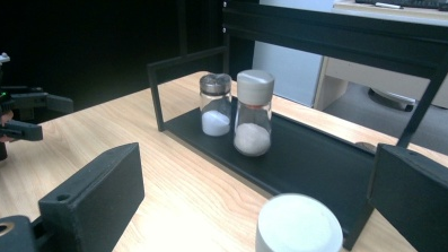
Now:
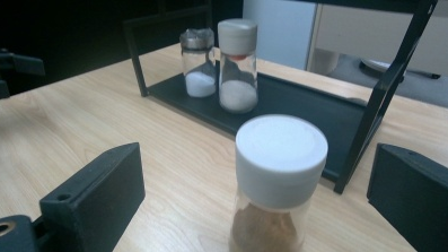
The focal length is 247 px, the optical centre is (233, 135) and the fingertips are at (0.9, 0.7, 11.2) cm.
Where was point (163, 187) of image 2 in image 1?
[177, 230]
